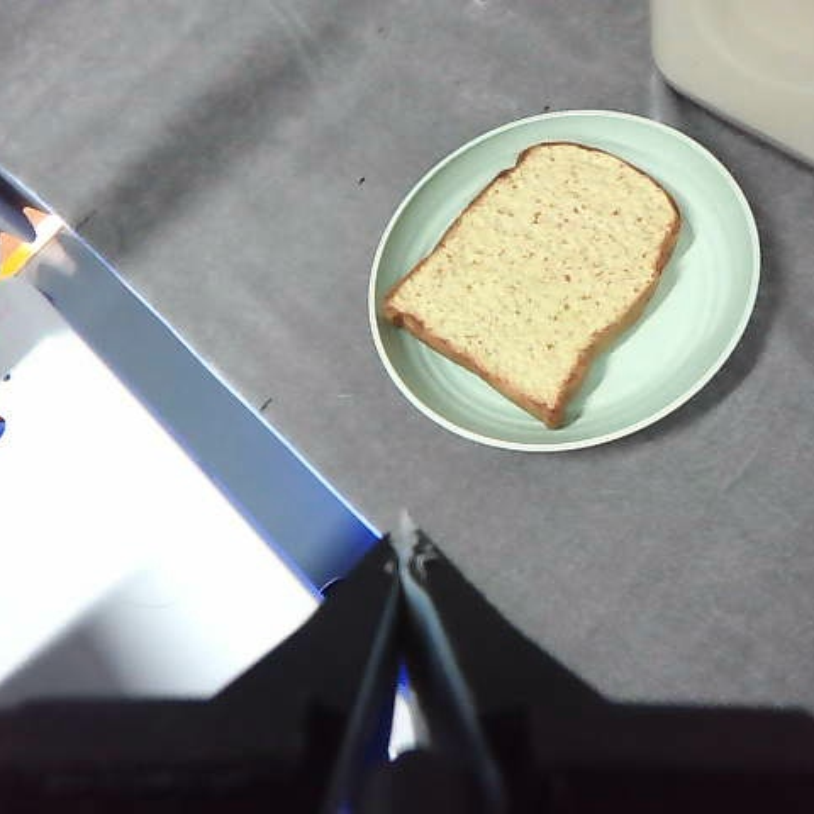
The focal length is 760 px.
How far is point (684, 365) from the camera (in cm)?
37.6
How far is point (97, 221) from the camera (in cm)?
54.3
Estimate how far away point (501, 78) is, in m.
0.484
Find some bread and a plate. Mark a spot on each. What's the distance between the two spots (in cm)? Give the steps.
Bread: pixel (548, 267), depth ~ 40.1 cm
Plate: pixel (691, 326), depth ~ 38.5 cm
Difference across the image ~ 7.6 cm
Depth difference = 40.1 - 38.5 = 1.6 cm
Distance = sqrt(difference across the image**2 + depth difference**2) = sqrt(7.6**2 + 1.6**2) = 7.8 cm
